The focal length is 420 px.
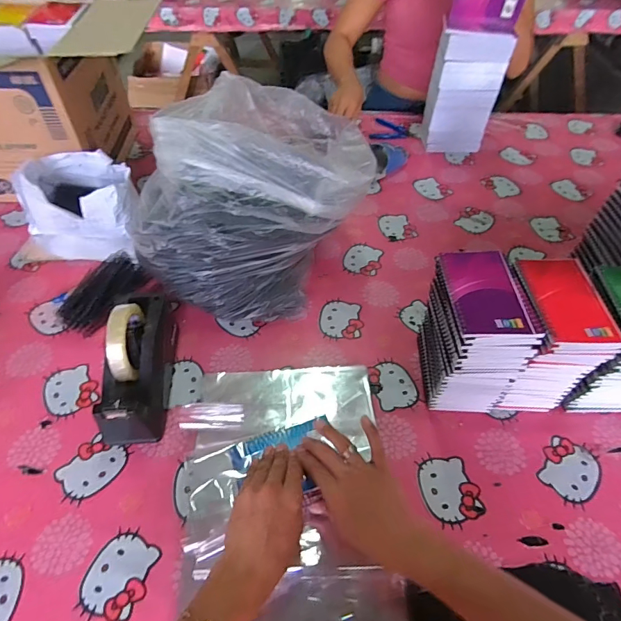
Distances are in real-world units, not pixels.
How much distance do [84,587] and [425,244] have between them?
2.509 feet

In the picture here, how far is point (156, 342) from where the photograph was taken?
1.944 ft

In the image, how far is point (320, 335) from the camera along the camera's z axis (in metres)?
0.711

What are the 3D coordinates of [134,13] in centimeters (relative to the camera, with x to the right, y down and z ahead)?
(-34.0, -57.4, 78.5)

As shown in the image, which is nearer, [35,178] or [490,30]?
[35,178]

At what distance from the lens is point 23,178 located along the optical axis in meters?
0.752

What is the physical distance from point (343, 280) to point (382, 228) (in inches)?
7.08

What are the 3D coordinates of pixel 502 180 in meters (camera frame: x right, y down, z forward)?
(0.463, -0.313, 1.004)

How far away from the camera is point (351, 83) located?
99.6 centimetres

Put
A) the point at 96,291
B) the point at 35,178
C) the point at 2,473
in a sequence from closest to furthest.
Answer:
the point at 2,473, the point at 96,291, the point at 35,178

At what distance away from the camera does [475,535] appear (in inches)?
21.01

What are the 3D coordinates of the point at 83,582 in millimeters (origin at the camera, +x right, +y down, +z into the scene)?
(-265, 316, 493)

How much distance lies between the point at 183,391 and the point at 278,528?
0.288m

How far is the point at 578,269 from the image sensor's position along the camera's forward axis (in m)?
0.558

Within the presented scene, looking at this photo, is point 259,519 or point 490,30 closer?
point 259,519

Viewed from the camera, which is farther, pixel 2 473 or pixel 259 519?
pixel 2 473

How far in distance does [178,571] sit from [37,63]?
823mm

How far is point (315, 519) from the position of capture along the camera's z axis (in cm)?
53.4

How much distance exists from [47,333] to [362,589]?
2.025ft

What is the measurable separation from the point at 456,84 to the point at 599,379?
70.2cm

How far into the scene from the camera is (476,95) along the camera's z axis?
94.9 cm

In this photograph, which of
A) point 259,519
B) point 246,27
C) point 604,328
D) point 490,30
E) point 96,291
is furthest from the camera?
point 246,27

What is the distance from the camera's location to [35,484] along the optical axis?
0.555m
